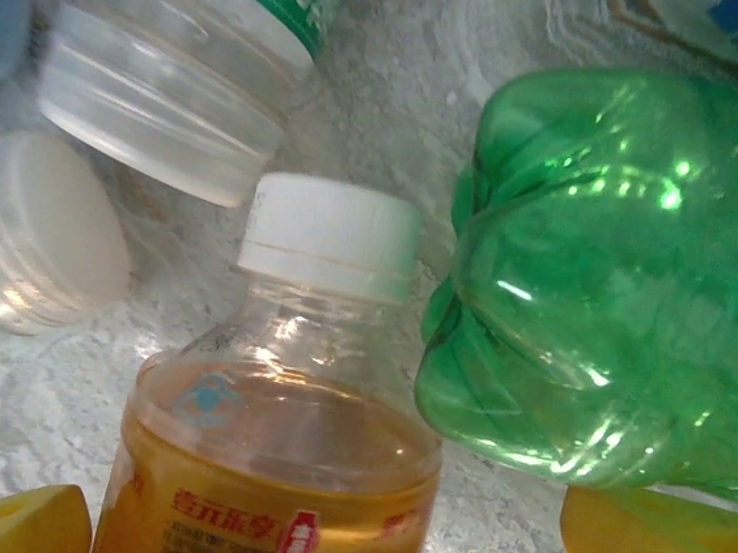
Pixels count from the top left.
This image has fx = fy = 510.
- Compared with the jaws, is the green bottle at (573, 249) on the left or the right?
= right
